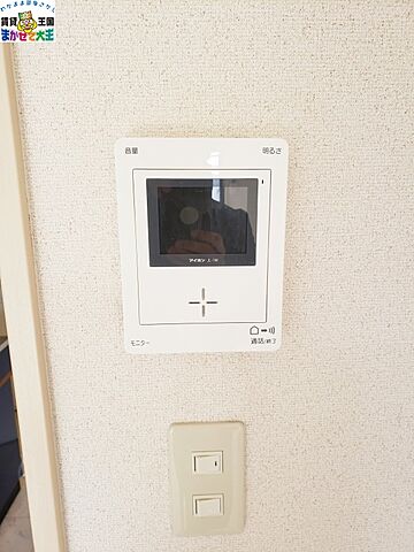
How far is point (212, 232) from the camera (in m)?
0.318
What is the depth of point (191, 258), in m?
0.318
